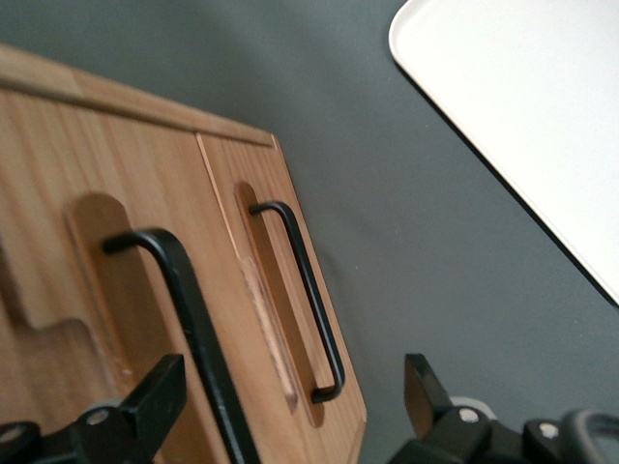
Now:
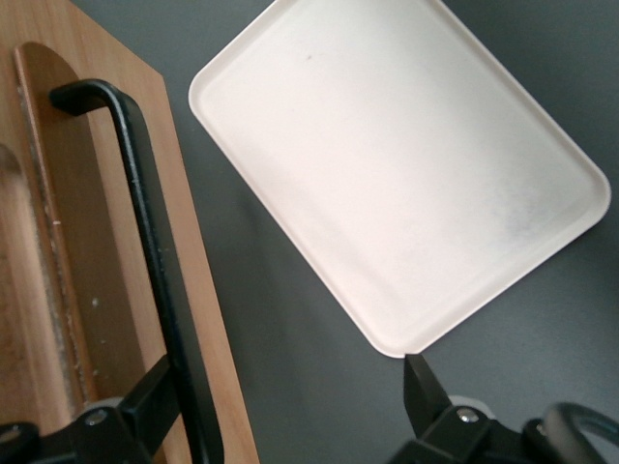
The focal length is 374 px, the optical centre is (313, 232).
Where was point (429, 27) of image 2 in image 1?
out of view
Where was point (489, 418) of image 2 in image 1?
on the gripper
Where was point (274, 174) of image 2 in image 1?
[500, 120]
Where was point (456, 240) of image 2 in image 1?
out of view
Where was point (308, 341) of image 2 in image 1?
[535, 302]
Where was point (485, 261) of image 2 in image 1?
out of view
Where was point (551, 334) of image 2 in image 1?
out of view
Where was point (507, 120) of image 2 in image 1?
out of view
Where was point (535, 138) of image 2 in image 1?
out of view
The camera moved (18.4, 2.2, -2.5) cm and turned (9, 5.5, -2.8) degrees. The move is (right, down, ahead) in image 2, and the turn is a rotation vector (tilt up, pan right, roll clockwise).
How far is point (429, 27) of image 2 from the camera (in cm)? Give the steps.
In image 1: out of view, so can't triangulate
Depth ≈ 36.3 cm
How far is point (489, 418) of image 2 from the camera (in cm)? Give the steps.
In image 1: it moves with the camera, so can't triangulate
Depth ≈ 9.6 cm
